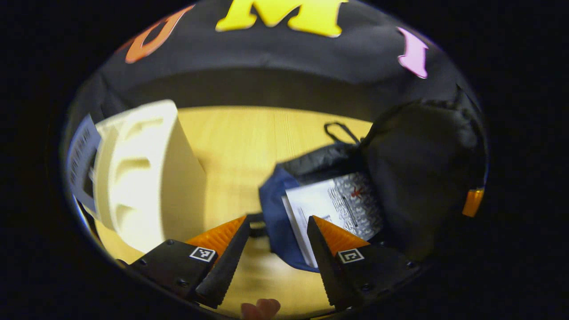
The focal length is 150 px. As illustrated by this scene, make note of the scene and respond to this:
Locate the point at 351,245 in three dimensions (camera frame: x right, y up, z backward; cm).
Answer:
(5.4, -7.6, -8.4)

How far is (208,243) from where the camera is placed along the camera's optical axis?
82 millimetres

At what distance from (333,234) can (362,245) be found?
0.03 m

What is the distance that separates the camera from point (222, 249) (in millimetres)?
78

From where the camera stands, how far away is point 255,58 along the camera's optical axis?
241 mm

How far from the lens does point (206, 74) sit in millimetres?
258

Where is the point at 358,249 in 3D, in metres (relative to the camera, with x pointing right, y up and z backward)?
(0.052, -0.070, -0.070)

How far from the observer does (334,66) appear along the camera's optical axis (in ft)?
0.91

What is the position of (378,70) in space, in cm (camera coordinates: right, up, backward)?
(27.4, 30.0, -25.4)

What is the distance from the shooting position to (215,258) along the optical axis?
62 millimetres

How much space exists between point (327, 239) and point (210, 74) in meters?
0.43

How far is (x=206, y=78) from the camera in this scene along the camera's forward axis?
0.27 metres

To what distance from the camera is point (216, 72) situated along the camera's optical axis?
26.0 centimetres

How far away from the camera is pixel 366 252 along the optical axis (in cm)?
6.3
